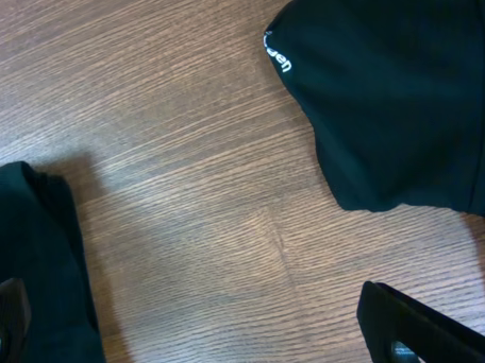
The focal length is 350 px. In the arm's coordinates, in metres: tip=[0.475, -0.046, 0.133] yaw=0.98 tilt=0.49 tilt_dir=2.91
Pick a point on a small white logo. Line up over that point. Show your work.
Small white logo: pixel (278, 55)
Where the gripper would land: (240, 228)
Offset right in the picture ≈ 0.025 m
Offset up in the picture ≈ 0.110 m
Picture right, in the arm's axes = (cos(yaw), sin(yaw)) = (cos(0.98), sin(0.98)) = (0.557, 0.830)
Picture up, in the arm's axes = (-sin(yaw), cos(yaw)) = (-0.830, 0.557)
Move = offset right × picture right + offset up × picture up = 0.025 × (0.557, 0.830) + 0.110 × (-0.830, 0.557) = (-0.077, 0.082) m
Target = tip + move = (0.475, -0.046) + (-0.077, 0.082) = (0.398, 0.036) m
Distance to move = √((-0.077)² + 0.082²) = 0.112 m
Lined up to begin with (within 0.02 m)? 0.112 ≥ 0.02, so no
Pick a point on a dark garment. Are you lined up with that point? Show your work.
Dark garment: pixel (406, 87)
Where the gripper would land: (240, 228)
Offset right in the picture ≈ 0.096 m
Offset up in the picture ≈ 0.086 m
Picture right, in the arm's axes = (cos(yaw), sin(yaw)) = (cos(0.98), sin(0.98)) = (0.557, 0.830)
Picture up, in the arm's axes = (-sin(yaw), cos(yaw)) = (-0.830, 0.557)
Move = offset right × picture right + offset up × picture up = 0.096 × (0.557, 0.830) + 0.086 × (-0.830, 0.557) = (-0.018, 0.128) m
Target = tip + move = (0.475, -0.046) + (-0.018, 0.128) = (0.457, 0.082) m
Distance to move = √((-0.018)² + 0.128²) = 0.129 m
Lined up (within 0.02 m)? 0.129 ≥ 0.02, so no
